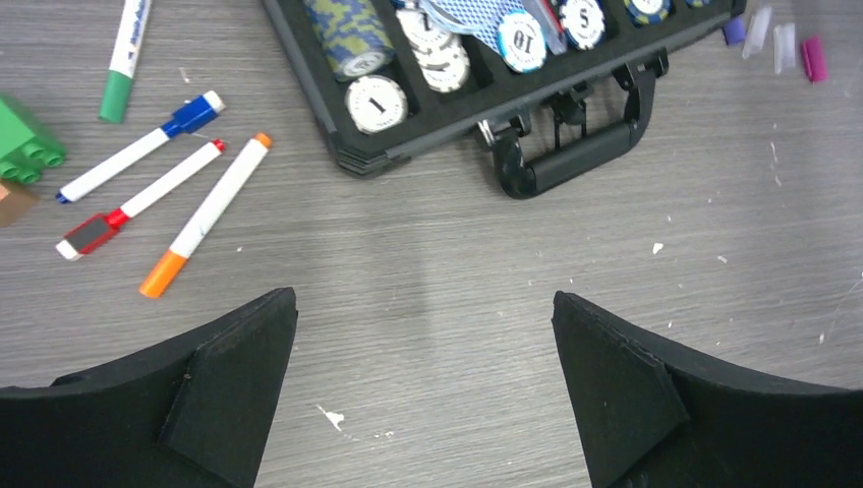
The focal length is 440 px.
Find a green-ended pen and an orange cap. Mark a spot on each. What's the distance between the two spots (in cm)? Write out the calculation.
Green-ended pen: pixel (121, 61), depth ~ 26.7 cm
Orange cap: pixel (172, 261), depth ~ 26.6 cm
Offset in the image plane ~ 12.7 cm
Depth offset = 26.7 - 26.6 = 0.1 cm
Straight-line distance = sqrt(offset in the image plane**2 + depth offset**2) = sqrt(12.7**2 + 0.1**2) = 12.7 cm
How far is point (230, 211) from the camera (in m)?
0.285
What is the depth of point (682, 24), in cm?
31.1
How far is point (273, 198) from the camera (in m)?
0.292
